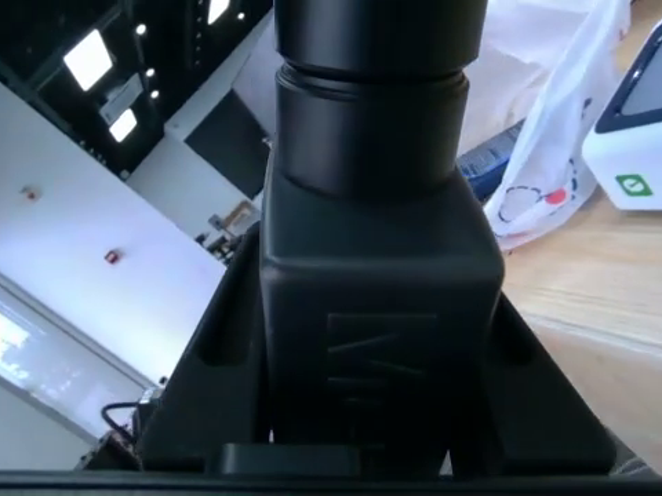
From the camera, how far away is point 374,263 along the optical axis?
0.210 feet

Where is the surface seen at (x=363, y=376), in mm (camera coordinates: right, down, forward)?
(5, 21, 74)

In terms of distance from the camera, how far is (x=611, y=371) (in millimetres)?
285

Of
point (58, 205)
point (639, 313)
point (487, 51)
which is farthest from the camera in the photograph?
point (58, 205)

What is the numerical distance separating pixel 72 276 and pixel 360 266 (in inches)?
154.31

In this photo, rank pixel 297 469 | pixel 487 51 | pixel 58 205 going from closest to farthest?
pixel 297 469 → pixel 487 51 → pixel 58 205

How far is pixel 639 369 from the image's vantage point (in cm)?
25.8

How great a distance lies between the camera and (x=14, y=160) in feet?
10.68

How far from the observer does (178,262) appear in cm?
351.3

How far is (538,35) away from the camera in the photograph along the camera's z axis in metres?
0.47

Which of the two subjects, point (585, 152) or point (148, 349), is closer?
point (585, 152)

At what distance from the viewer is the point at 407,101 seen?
0.218ft

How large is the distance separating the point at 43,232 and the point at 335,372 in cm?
400.4

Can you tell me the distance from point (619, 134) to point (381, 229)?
264 mm

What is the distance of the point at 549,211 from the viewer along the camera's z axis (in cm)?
33.9

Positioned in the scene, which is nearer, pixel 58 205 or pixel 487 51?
pixel 487 51

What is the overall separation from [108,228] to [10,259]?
2.361 feet

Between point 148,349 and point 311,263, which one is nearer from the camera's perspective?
point 311,263

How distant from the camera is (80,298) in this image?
133.82 inches

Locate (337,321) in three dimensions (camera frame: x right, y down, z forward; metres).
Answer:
(0.001, 0.011, 0.067)

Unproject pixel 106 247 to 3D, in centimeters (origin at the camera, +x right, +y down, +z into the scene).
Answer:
(-181.1, -0.3, 354.5)

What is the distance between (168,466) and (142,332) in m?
3.75

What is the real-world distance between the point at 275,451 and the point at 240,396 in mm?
15
